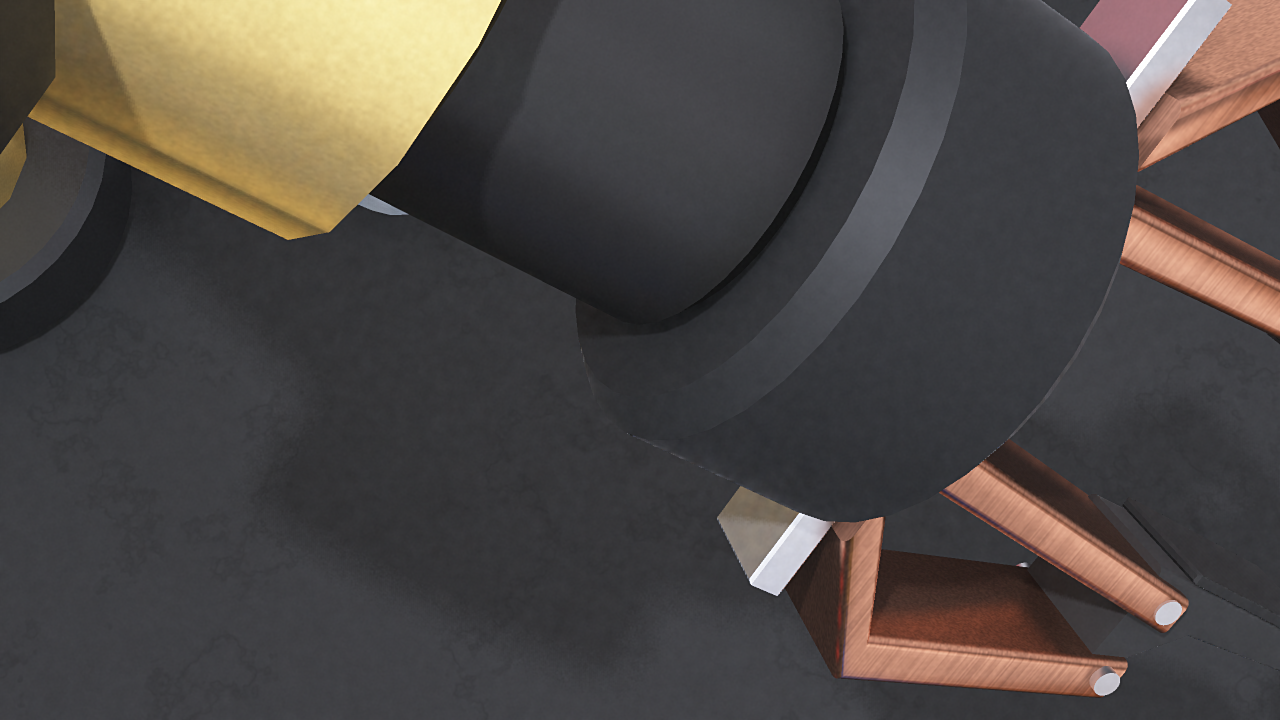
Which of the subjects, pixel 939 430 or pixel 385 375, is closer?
pixel 939 430

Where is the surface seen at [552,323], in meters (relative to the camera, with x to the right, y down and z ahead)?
(-0.029, -0.012, 0.512)

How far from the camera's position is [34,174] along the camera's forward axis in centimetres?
49.3

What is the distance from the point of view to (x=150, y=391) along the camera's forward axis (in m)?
0.504

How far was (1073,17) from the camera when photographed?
0.553m

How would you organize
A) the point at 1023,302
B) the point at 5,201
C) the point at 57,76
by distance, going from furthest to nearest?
1. the point at 5,201
2. the point at 1023,302
3. the point at 57,76

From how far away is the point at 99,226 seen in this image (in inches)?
19.76

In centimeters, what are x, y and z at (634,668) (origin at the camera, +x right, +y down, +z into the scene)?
(-0.2, 9.3, 47.0)

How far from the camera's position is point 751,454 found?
0.618 feet

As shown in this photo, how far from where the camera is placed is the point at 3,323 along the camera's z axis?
492 millimetres

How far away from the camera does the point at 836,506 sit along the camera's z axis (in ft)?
0.651

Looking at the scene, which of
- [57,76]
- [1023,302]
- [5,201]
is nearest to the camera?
[57,76]

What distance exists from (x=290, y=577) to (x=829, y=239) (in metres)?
0.345

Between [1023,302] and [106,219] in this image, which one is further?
[106,219]

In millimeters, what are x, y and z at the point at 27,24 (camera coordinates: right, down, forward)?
(-54, -30, 138)

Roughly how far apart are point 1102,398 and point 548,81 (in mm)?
376

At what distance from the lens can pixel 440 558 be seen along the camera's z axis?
0.483 m

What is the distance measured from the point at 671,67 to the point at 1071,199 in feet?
0.162

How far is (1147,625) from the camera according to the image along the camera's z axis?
24.5 cm

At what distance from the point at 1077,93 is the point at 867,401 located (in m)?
0.044

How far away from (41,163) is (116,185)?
0.025 meters

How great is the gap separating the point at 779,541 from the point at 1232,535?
0.311 meters

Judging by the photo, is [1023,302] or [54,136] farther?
[54,136]
